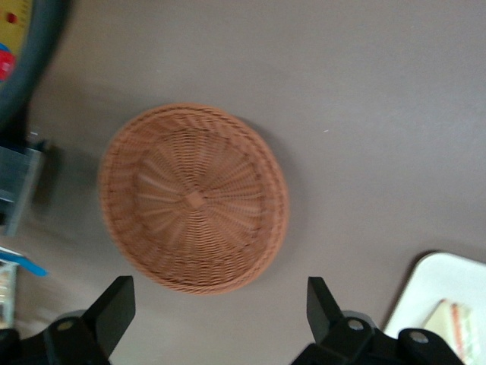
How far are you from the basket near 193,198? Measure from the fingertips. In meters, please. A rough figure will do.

around 0.32m

